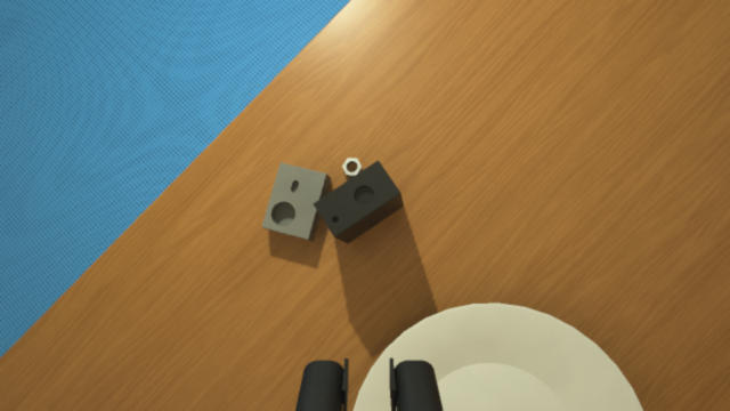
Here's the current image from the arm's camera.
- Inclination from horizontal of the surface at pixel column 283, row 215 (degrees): 1
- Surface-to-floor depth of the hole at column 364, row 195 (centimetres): 0.4
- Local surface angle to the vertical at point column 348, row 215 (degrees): 90
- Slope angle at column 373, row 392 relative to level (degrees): 20
